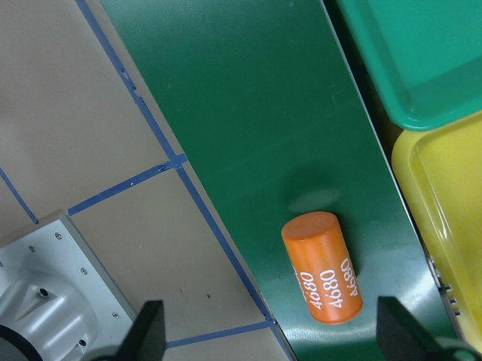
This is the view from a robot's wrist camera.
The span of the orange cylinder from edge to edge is 4.4 centimetres.
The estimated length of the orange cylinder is 9.1 centimetres.
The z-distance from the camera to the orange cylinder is 26.2 centimetres.
